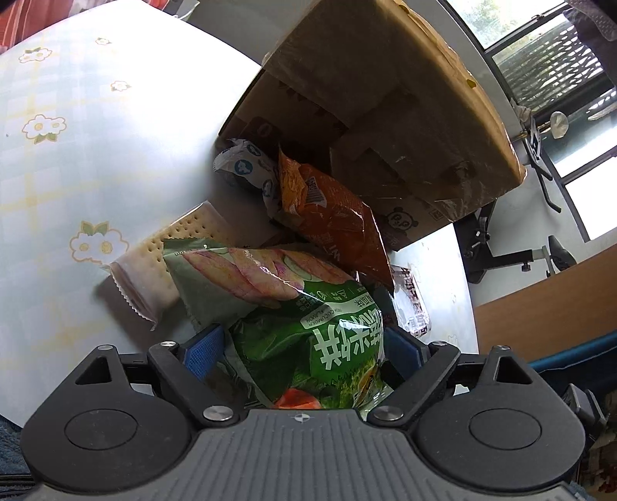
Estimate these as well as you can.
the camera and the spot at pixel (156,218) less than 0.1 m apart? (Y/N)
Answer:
N.
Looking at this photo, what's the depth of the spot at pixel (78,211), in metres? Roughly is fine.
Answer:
0.17 m.
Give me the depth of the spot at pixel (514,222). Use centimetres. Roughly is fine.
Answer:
146 cm.
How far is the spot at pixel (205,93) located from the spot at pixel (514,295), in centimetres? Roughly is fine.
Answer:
118 cm.
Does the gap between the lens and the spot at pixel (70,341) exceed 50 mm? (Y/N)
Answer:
Y.
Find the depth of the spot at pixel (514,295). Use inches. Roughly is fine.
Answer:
36 in.
